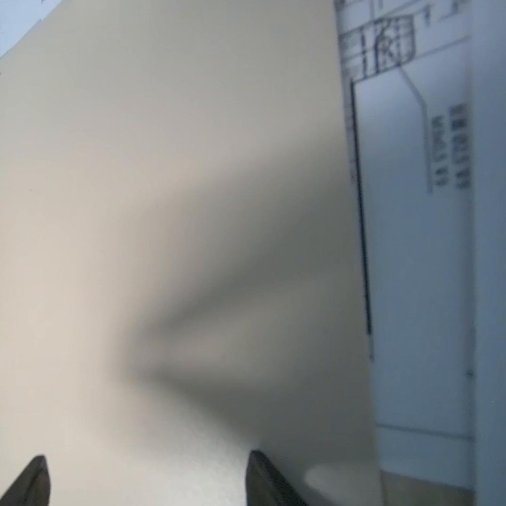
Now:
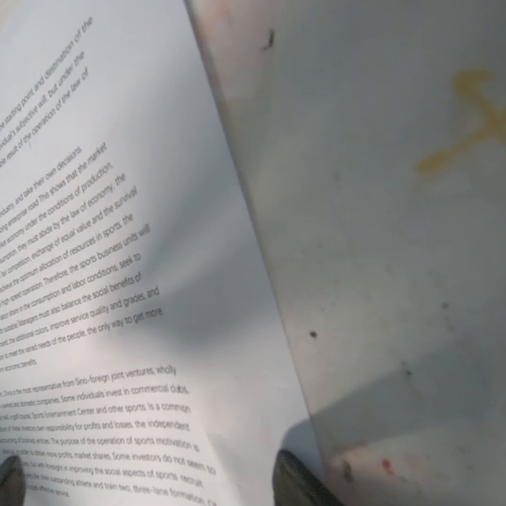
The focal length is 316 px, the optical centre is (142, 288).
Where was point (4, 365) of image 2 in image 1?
out of view
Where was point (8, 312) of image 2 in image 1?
out of view
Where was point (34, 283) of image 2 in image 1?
out of view
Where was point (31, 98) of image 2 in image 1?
out of view
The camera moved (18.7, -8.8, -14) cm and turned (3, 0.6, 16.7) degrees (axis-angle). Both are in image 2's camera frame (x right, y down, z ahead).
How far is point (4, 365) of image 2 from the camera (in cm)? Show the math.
Same point in image 1: out of view, so can't triangulate
Estimated depth ≈ 17.5 cm
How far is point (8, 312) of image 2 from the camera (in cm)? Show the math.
Same point in image 1: out of view, so can't triangulate
Estimated depth ≈ 16.6 cm
